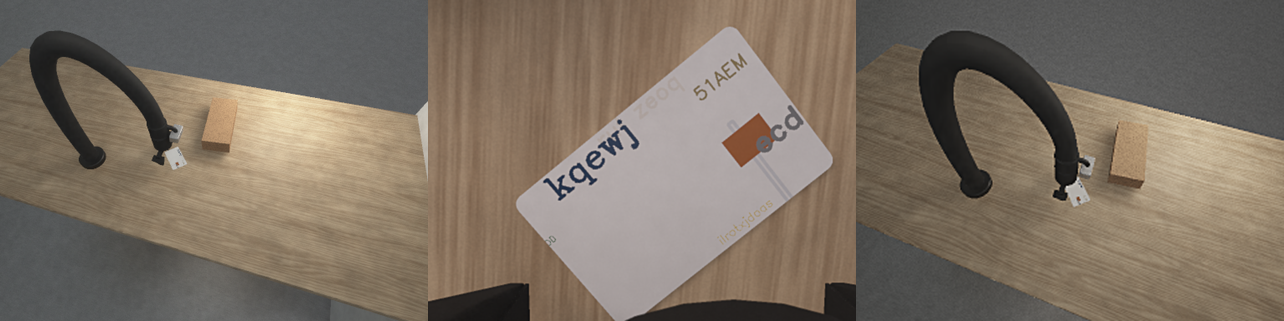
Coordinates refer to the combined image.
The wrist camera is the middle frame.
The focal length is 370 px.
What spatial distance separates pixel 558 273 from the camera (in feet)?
0.382

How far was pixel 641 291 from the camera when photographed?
11.7 cm

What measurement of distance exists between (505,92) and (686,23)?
5.8 centimetres

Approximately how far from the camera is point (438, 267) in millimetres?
115

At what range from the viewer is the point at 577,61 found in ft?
0.360

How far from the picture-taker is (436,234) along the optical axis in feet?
0.375

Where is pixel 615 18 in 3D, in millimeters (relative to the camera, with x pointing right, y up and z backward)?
(-8, 42, -109)

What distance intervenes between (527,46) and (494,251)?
0.064 m

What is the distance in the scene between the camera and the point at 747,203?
0.115m

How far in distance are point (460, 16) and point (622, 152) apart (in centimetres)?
6.2

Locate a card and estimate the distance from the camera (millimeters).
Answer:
[675,177], 113 millimeters

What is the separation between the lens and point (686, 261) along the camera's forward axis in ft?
0.382

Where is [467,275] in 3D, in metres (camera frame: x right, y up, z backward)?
(-0.055, -0.036, -0.116)

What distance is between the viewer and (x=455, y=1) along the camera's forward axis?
107mm

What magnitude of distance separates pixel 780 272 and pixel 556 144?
0.269 ft
